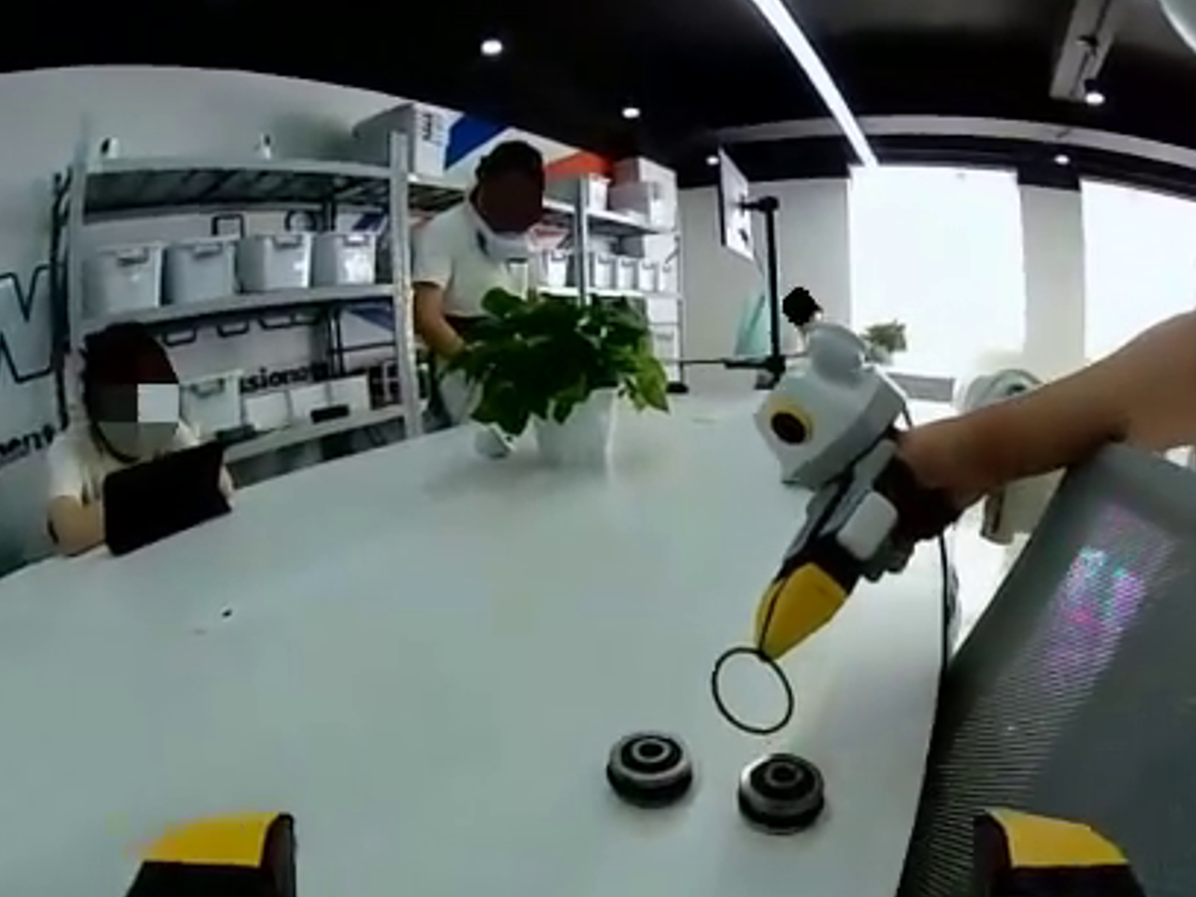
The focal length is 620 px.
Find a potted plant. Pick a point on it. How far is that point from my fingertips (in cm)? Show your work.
Where the fingertips would meet: at (673, 828), depth: about 11.6 cm
Potted plant: at (546, 362), depth: about 93.1 cm
Ahead = object depth - fingertip depth = 93.1 - 11.6 = 81.5 cm
Right of the fingertips: about -17.4 cm
Down from the fingertips: about -33.5 cm
Distance = sqrt(ahead^2 + right^2 + down^2) = sqrt(81.5^2 + (-17.4)^2 + (-33.5)^2) = 89.8 cm
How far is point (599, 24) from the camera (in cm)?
307.3
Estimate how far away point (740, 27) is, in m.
3.127
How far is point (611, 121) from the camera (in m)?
4.258
